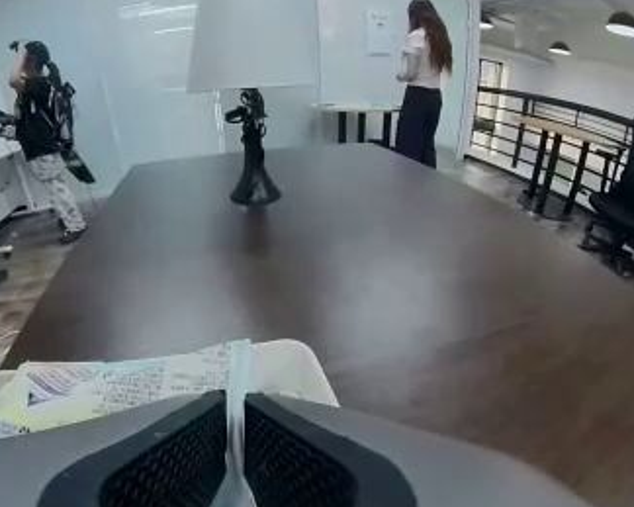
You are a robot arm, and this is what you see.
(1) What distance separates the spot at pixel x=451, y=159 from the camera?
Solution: 375 centimetres or so.
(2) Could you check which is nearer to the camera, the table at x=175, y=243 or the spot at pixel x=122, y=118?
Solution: That's the table at x=175, y=243.
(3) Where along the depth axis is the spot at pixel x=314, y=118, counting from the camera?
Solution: I'd say 291 centimetres.
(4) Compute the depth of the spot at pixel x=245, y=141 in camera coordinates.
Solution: Somewhere near 49 centimetres.
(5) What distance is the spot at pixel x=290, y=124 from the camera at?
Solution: Maybe 286 centimetres.
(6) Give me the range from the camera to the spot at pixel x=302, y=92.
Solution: Looks like 274 centimetres.
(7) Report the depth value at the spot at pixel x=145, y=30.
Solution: That's 192 centimetres.
